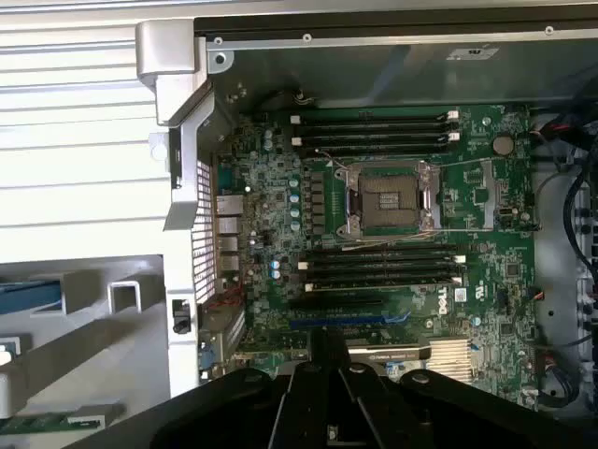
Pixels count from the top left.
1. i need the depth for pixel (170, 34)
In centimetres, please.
20.6 cm.
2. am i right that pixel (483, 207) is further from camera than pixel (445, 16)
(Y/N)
Y.
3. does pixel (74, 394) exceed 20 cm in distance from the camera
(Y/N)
Y.
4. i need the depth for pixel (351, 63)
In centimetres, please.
24.2 cm.
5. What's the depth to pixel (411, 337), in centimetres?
30.9 cm.
